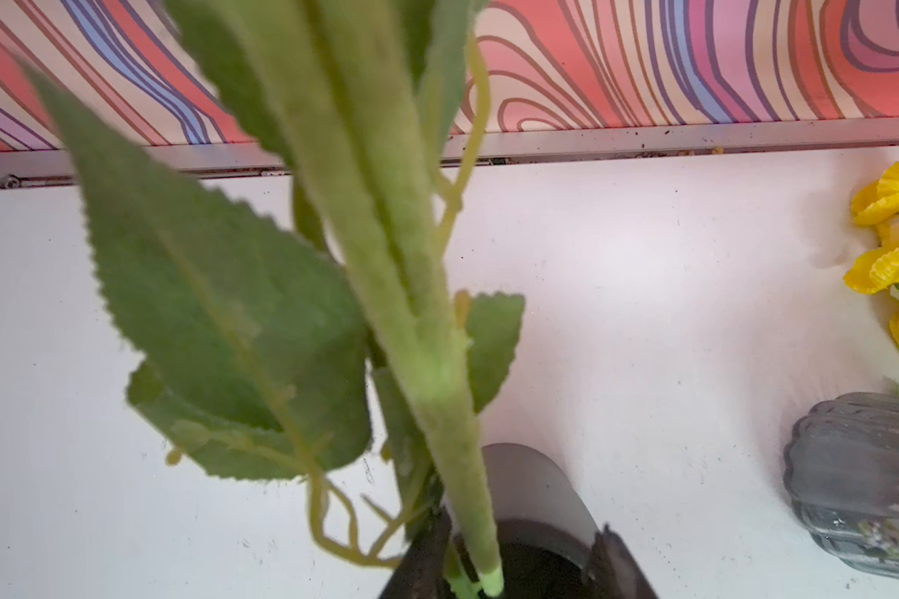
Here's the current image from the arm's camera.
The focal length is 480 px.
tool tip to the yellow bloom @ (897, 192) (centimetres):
39.6
